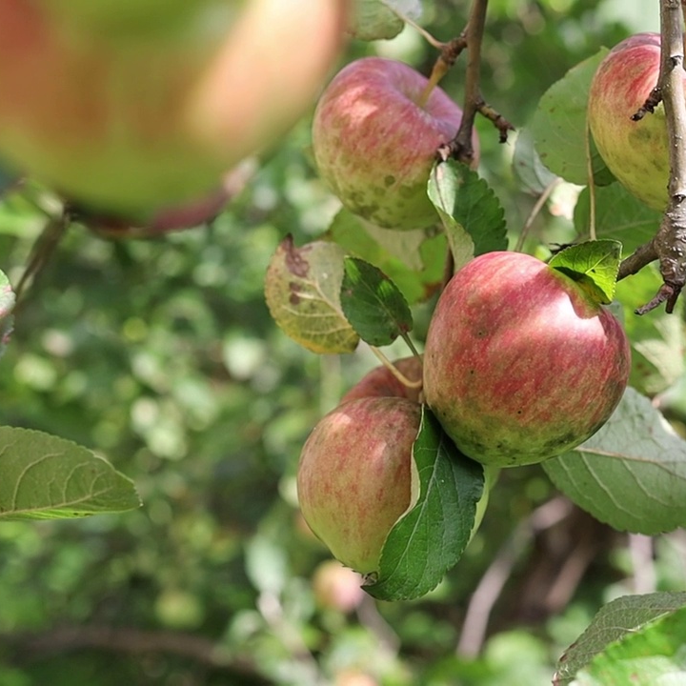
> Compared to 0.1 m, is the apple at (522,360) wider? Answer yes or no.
no
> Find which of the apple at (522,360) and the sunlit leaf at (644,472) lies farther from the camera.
the sunlit leaf
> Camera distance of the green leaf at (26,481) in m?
approximately 0.475 m
